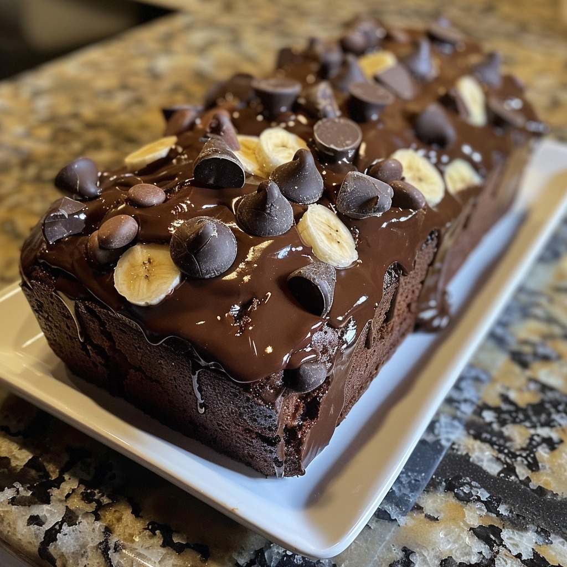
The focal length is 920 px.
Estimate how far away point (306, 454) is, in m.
0.37
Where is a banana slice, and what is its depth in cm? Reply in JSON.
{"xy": [146, 274], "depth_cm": 35.5}
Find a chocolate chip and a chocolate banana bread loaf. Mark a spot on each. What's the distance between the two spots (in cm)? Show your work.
Chocolate chip: at (203, 247), depth: about 34.2 cm
Chocolate banana bread loaf: at (283, 236), depth: about 36.5 cm
Difference in the image plane: about 3.0 cm
Depth difference = 36.5 - 34.2 = 2.3 cm
Straight-line distance = sqrt(difference in the image plane^2 + depth difference^2) = sqrt(3.0^2 + 2.3^2) = 3.8 cm
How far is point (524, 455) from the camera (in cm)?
40.2
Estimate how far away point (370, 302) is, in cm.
37.1
